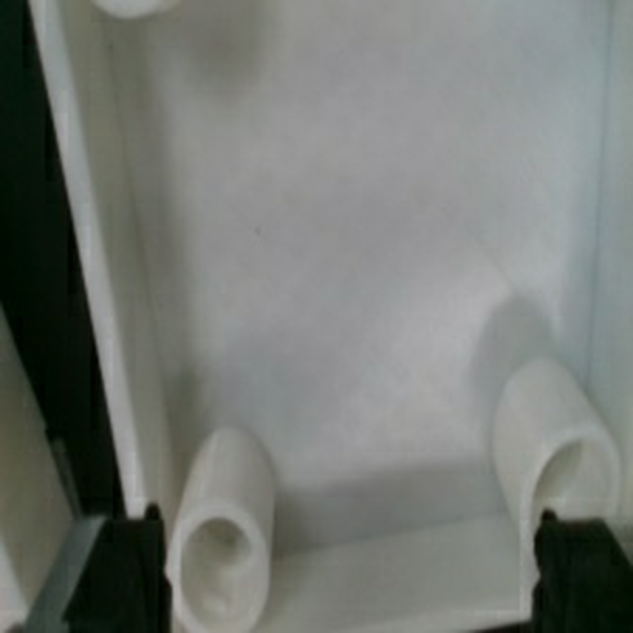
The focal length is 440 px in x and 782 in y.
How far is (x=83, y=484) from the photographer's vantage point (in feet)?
0.55

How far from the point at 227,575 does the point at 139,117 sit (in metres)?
0.09

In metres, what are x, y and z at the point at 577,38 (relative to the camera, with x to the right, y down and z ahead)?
(0.079, -0.047, 0.137)

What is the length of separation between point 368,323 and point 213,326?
5.3 centimetres

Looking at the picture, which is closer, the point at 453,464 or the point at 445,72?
the point at 445,72

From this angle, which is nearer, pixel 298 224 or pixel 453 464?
pixel 298 224

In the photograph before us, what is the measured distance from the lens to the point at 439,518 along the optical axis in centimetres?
17.2

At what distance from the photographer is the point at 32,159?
14.1cm

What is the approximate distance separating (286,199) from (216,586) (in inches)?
3.10

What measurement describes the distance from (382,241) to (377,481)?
0.05 metres

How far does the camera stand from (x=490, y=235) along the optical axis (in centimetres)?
15.0

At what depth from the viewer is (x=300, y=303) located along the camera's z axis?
5.99 inches

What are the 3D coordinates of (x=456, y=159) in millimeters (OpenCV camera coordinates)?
(44, -28, 144)

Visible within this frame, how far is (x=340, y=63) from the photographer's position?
136 mm

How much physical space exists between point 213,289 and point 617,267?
0.13m

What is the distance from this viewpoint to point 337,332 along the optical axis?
0.508ft

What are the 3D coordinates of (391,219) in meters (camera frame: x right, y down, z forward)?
(0.023, -0.017, 0.147)

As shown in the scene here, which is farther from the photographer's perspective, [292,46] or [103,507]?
[103,507]

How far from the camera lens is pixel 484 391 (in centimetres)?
16.2

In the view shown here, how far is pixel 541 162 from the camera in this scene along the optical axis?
0.14m

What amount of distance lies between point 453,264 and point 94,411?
130mm
